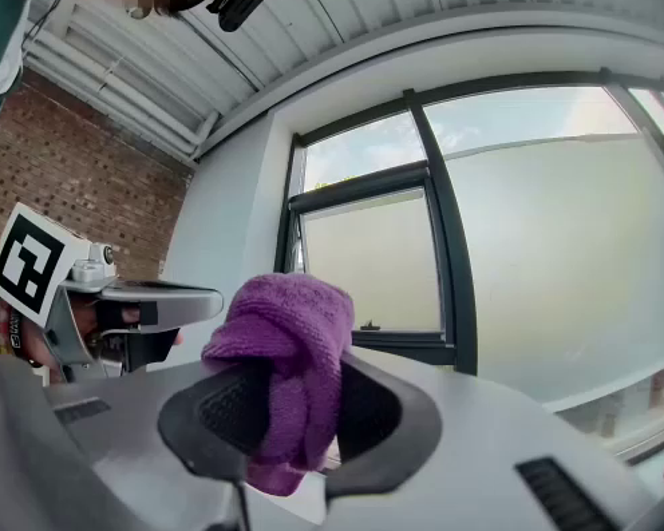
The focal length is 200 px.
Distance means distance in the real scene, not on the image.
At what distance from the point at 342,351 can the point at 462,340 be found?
77.4cm

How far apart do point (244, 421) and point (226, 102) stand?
203.5 cm

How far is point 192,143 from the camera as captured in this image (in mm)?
1268

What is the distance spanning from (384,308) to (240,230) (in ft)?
2.84

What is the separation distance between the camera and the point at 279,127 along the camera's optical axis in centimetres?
119.8

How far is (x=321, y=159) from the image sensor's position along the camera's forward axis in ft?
4.34

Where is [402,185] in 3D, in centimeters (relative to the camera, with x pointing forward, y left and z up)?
(94.4, -35.6, 39.0)

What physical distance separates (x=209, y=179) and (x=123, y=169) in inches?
29.59

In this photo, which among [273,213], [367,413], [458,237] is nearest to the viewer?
[367,413]

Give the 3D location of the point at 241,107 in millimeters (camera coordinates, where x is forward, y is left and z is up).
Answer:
(1242, 706, 1270)

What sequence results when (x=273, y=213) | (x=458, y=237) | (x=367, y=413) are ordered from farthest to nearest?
1. (x=273, y=213)
2. (x=458, y=237)
3. (x=367, y=413)

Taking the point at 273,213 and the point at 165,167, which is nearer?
the point at 273,213

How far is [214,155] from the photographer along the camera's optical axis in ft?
4.75

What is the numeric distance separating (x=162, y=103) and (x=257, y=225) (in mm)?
1534

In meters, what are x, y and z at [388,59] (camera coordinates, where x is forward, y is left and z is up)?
(0.830, -0.376, 1.177)

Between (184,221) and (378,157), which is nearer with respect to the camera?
(378,157)

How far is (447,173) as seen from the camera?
0.82m

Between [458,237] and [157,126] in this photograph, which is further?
[157,126]

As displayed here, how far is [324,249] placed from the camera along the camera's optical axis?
4.047 feet

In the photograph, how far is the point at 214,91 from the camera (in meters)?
1.12

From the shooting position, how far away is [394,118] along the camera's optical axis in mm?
1138

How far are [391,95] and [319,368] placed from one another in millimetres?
1574

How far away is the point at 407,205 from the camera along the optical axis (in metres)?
1.04
